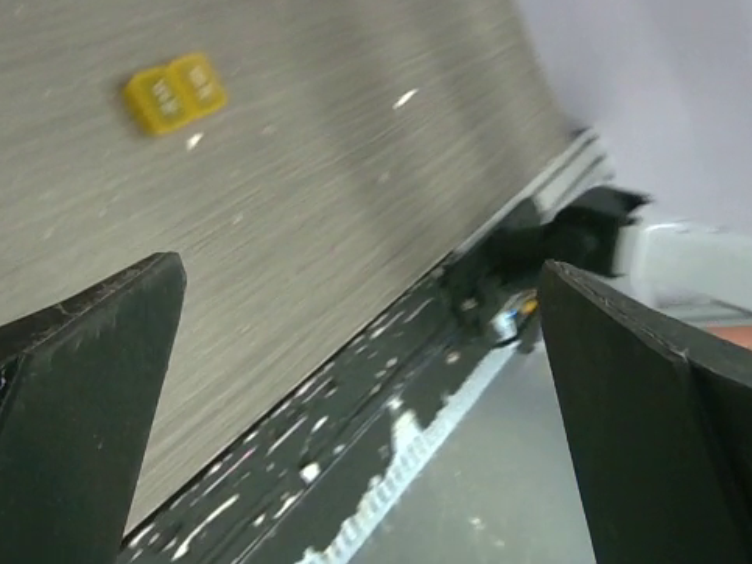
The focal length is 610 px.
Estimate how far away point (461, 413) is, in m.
0.559
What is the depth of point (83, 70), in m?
0.382
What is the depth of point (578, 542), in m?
0.643
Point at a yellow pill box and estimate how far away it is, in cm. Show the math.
Location: (172, 95)
Edge pixels: (132, 112), (216, 74)
Size in the image = sqrt((216 - 132)^2 + (112 - 74)^2) = 92 px
Physical size ≈ 6.2 cm
Depth = focal length * physical size / size in the image = 610 * 6.2 / 92 = 41.1 cm
